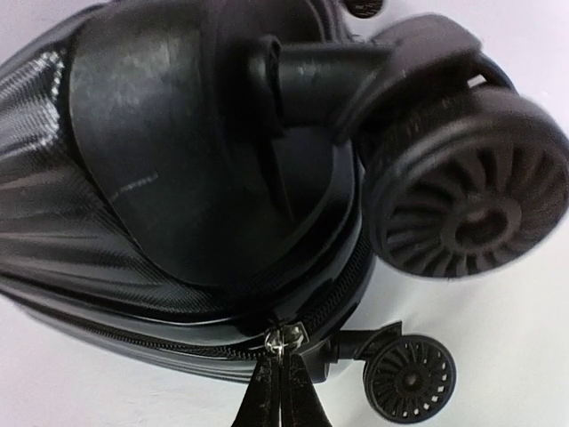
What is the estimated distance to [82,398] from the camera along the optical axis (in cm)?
19.5

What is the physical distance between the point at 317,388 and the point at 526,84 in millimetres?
381

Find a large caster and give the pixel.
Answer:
(462,209)

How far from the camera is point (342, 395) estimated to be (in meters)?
0.176

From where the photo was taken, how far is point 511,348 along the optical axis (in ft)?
0.538

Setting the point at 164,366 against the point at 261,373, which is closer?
the point at 261,373

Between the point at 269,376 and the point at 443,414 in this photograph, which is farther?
the point at 443,414

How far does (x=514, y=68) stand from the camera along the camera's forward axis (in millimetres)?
254

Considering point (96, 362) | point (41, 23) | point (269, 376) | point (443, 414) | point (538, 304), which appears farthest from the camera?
point (41, 23)

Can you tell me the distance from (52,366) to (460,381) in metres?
0.354

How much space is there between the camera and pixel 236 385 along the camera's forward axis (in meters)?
0.195

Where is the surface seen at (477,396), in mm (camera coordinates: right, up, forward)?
(134, -122, 150)

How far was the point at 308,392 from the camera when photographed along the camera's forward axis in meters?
0.070

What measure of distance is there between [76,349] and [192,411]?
14.3 centimetres

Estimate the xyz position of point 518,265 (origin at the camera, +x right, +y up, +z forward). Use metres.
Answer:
(0.211, -0.045, 0.208)

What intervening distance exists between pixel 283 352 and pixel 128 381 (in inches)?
7.65

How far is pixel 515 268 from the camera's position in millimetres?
208

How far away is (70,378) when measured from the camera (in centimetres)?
21.0
